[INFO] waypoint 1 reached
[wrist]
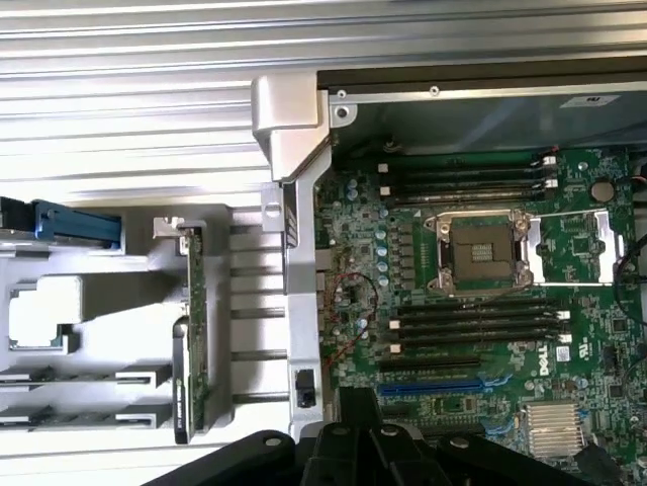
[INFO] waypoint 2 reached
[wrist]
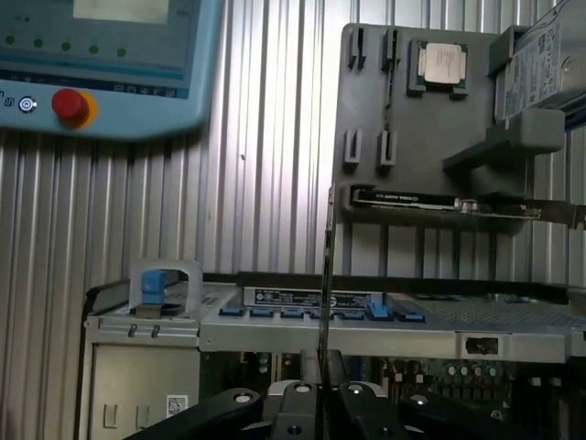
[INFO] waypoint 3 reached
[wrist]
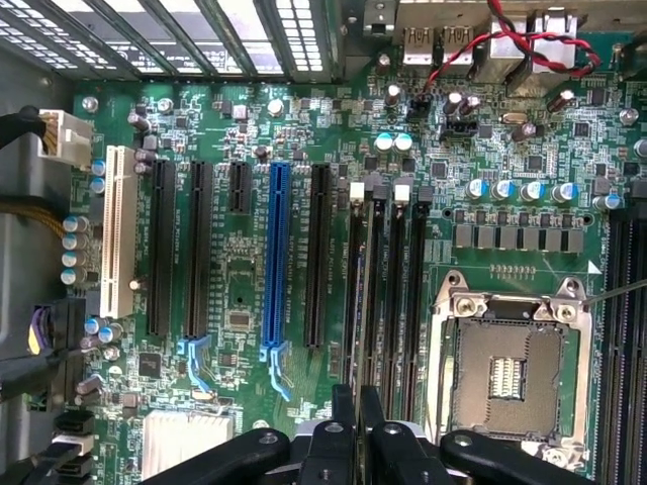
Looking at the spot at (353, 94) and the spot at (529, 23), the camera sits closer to the spot at (529, 23).
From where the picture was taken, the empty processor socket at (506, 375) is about 0.195 m away.
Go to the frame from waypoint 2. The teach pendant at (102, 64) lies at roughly 0.363 m from the camera.
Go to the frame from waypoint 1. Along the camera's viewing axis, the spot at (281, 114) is 0.215 m out.
